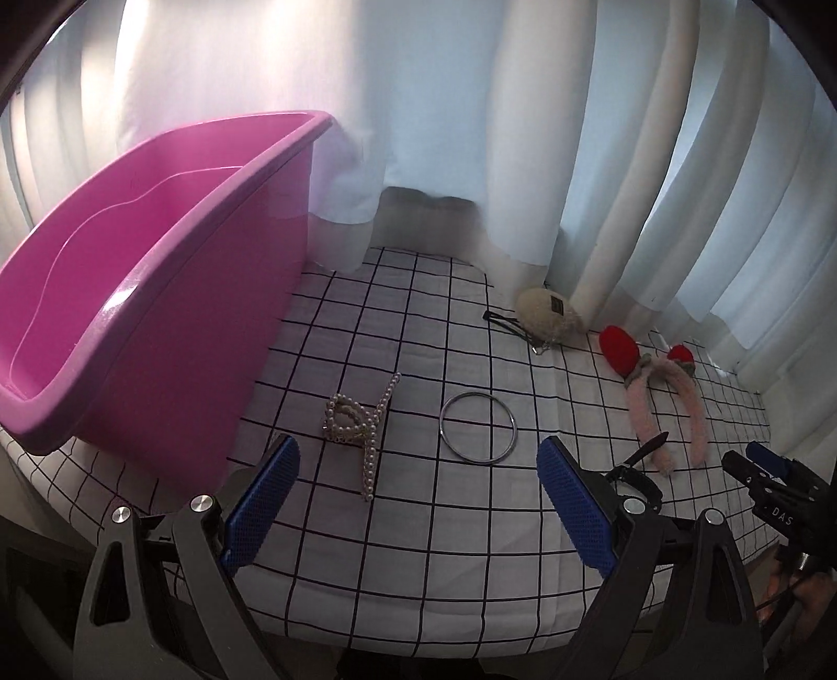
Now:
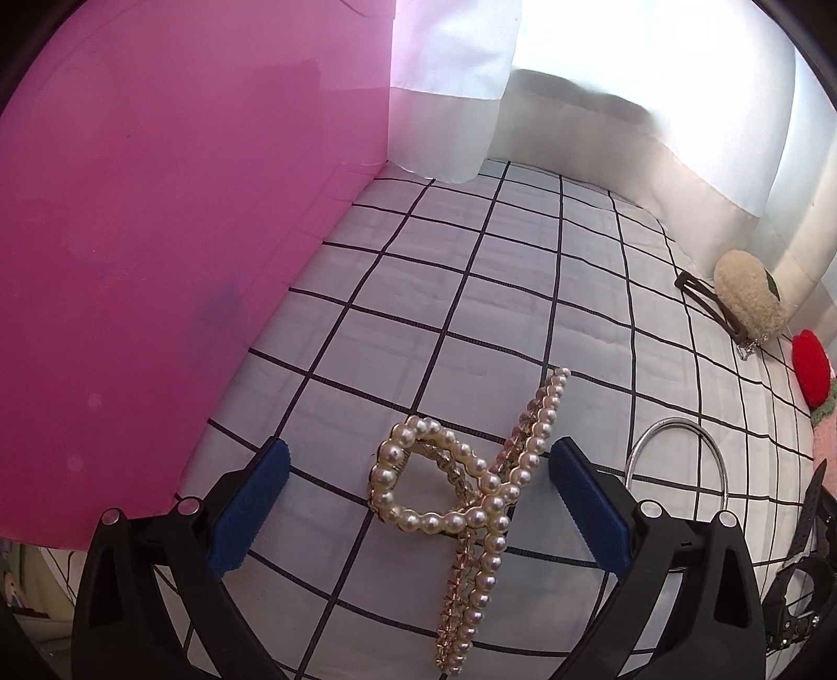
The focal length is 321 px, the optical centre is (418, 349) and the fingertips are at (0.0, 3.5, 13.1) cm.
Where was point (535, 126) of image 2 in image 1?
[400, 223]
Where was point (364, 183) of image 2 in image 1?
[297, 280]
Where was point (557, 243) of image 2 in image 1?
[405, 307]
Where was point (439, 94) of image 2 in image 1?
[336, 222]
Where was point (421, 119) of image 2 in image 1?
[326, 238]
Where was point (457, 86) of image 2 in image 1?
[347, 217]
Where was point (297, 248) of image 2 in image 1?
[269, 326]
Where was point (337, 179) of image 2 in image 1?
[282, 281]
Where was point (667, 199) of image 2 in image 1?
[486, 261]
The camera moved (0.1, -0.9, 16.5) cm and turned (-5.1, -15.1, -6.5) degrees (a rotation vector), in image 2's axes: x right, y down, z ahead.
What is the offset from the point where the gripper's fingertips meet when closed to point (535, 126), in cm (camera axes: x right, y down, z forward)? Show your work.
In image 1: (400, 223)
Lens distortion: too large to triangulate
Depth by eye ~ 20.6 cm
Right of the camera ~ 9.7 cm
Down from the camera ~ -18.5 cm
Offset = (right, down, depth) - fingertips = (9.7, -18.5, 20.6) - (0.0, 3.5, 13.1) = (9.7, -22.0, 7.5) cm
Between the fingers? no
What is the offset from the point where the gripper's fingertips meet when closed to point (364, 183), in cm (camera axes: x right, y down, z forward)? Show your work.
In image 1: (297, 280)
Lens distortion: too large to triangulate
Depth by eye ~ 19.4 cm
Right of the camera ~ -3.6 cm
Down from the camera ~ -11.2 cm
Offset = (right, down, depth) - fingertips = (-3.6, -11.2, 19.4) - (0.0, 3.5, 13.1) = (-3.6, -14.7, 6.3) cm
Between the fingers? no
